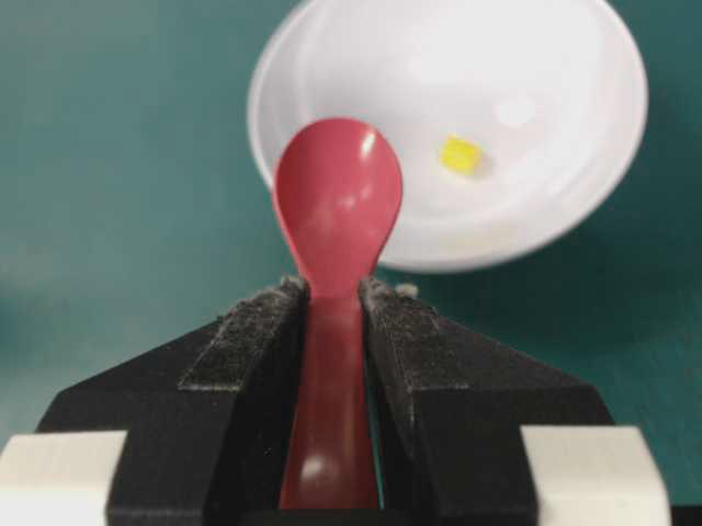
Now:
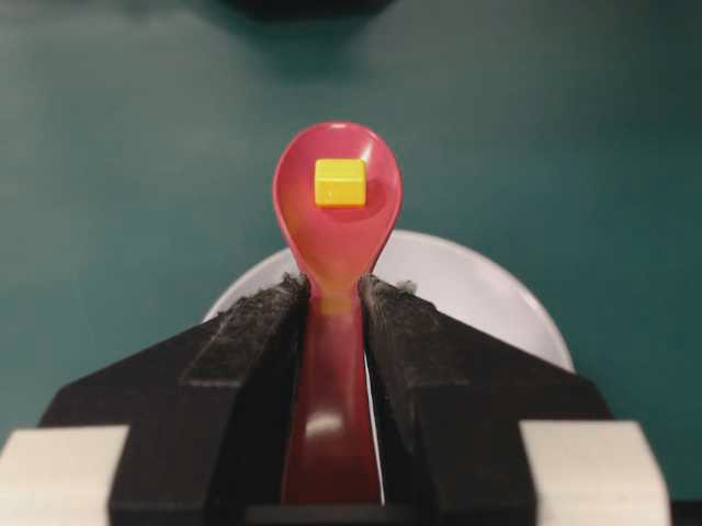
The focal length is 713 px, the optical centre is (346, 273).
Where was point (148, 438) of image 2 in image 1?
on the gripper
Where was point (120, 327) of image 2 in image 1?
[194, 76]
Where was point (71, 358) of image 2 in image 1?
[153, 107]
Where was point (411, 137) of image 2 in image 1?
out of view
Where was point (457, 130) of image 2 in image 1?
out of view
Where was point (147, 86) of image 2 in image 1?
out of view
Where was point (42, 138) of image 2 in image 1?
out of view
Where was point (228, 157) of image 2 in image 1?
out of view
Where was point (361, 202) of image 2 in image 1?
moved
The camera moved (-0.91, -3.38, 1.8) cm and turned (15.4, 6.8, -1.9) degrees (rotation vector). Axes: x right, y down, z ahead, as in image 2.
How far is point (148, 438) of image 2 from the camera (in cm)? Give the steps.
In image 1: it moves with the camera, so can't triangulate
Estimated depth: about 7.8 cm
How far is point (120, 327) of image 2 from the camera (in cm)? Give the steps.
In image 1: (194, 76)
Lens distortion: small
With the camera's turn undone = (194, 76) rotated by (-15.4, -6.8, 1.9) degrees = (114, 263)
Parallax in y = 263 - 327 = -64 px
Pixels from centre = 263 - 273 = -10 px
Depth = (focal length * move down - pixels from centre * move ahead) / parallax = (713 * (-3.38) - (-10) * 1.8) / (-64) = (-2409.94 - (-18)) / (-64) = -2391.94 / (-64) = 37.4 cm
